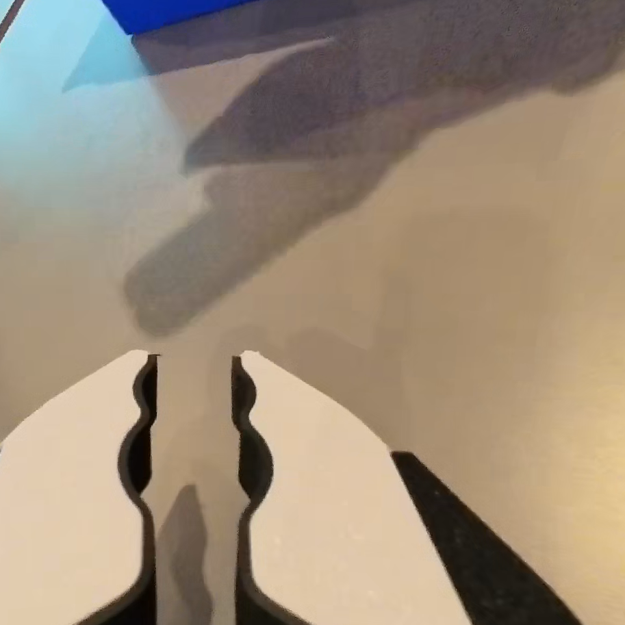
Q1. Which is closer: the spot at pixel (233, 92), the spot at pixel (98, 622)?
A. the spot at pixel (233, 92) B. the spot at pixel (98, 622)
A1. B

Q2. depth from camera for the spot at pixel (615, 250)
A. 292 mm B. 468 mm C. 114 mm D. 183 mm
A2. D

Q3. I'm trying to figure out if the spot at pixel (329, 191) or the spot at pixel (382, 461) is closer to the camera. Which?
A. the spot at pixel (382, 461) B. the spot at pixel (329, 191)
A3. A

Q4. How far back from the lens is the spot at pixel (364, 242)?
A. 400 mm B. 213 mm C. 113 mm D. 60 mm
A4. B

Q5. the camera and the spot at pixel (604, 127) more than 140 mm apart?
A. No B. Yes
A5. B

